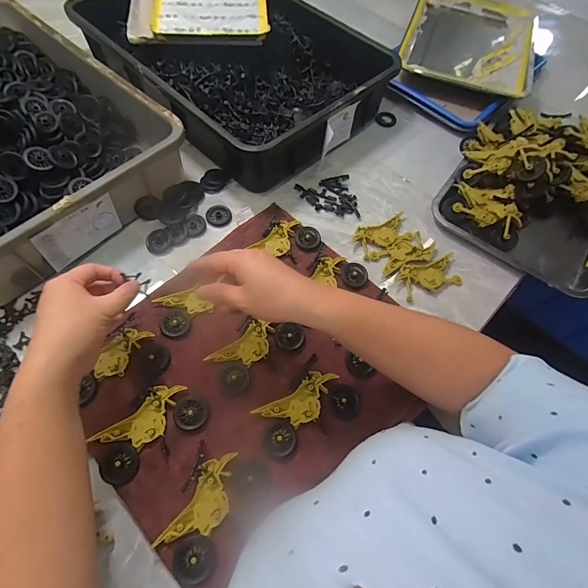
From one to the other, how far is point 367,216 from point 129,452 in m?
0.46

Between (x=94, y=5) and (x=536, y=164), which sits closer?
(x=536, y=164)

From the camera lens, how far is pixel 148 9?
2.078 feet

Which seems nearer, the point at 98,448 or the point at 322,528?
the point at 322,528

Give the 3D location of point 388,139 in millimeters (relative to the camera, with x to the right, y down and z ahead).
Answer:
(181, -296, 660)

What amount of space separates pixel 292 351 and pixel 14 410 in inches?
10.56

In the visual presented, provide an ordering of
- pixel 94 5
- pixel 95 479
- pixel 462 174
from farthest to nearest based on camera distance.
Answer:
pixel 94 5 > pixel 462 174 > pixel 95 479

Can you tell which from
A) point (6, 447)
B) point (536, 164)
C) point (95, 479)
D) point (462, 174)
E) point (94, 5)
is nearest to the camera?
point (6, 447)

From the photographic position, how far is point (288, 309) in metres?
0.32

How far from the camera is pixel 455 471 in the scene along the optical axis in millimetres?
249

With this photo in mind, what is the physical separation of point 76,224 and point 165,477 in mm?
326

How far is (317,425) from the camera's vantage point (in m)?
0.39

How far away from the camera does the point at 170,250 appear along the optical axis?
509 millimetres

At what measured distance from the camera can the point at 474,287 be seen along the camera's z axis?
50.9 cm

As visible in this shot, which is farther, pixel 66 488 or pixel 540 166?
pixel 540 166

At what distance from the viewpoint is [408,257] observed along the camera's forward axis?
20.20 inches

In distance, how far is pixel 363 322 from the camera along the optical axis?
11.97 inches

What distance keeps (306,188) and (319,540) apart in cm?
47.6

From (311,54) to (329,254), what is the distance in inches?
18.02

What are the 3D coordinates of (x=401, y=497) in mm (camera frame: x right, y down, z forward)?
(77, 146, 247)

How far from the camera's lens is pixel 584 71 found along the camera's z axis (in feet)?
3.36

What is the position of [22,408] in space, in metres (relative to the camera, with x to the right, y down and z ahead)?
(-0.205, 0.086, 0.261)

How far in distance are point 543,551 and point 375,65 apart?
884mm
